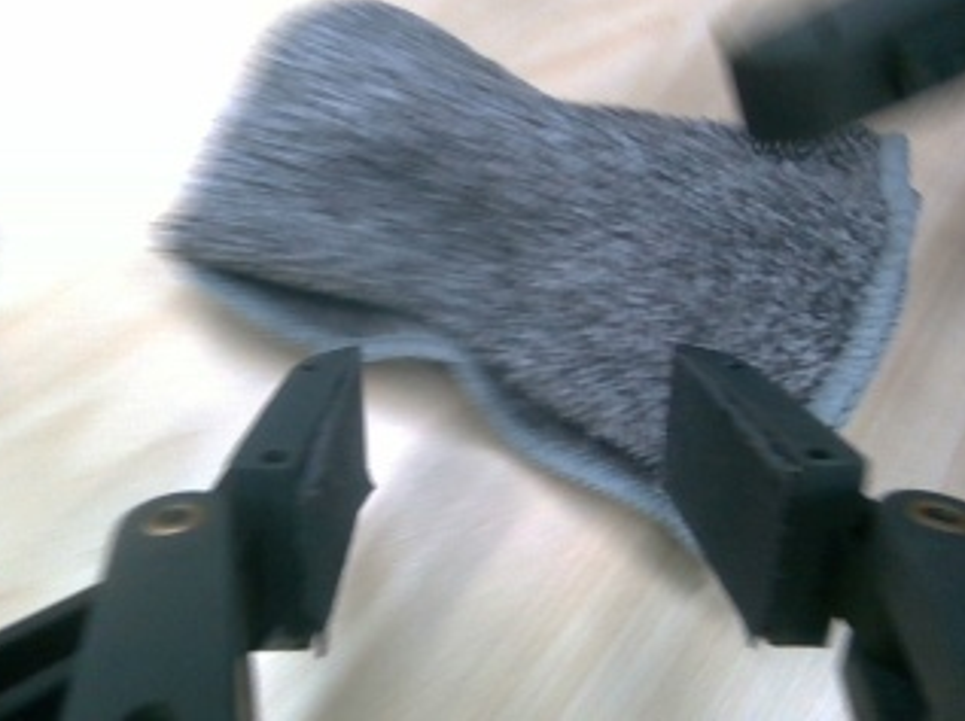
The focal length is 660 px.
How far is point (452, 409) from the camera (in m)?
0.148
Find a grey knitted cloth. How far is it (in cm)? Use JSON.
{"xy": [433, 214], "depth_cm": 11.2}
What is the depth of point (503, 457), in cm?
14.4
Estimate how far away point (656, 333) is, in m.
0.110
